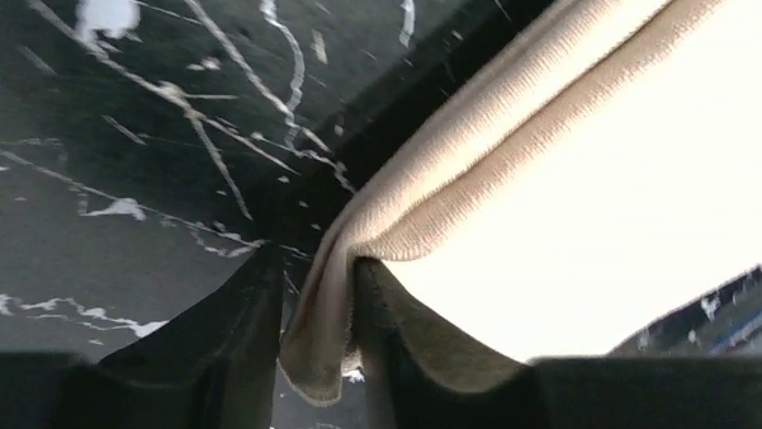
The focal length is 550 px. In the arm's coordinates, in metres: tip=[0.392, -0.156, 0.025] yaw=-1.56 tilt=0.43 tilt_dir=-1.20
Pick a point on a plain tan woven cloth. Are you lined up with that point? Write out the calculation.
Plain tan woven cloth: pixel (649, 145)
Where the gripper would land: (316, 254)
Offset right in the image: about 0.113 m
Offset up in the image: about 0.008 m
Image right, in the arm's axes = (cos(yaw), sin(yaw)) = (cos(-1.56), sin(-1.56)) = (0.011, -1.000)
Image up, in the arm's axes = (-sin(yaw), cos(yaw)) = (1.000, 0.011)
Move = offset right * image right + offset up * image up = 0.113 * (0.011, -1.000) + 0.008 * (1.000, 0.011) = (0.009, -0.113) m
Target = tip + move = (0.392, -0.156) + (0.009, -0.113) = (0.401, -0.269) m
Distance to move = sqrt(0.009^2 + (-0.113)^2) = 0.113 m
Lined up (within 0.02 m)? 0.113 >= 0.02, so no
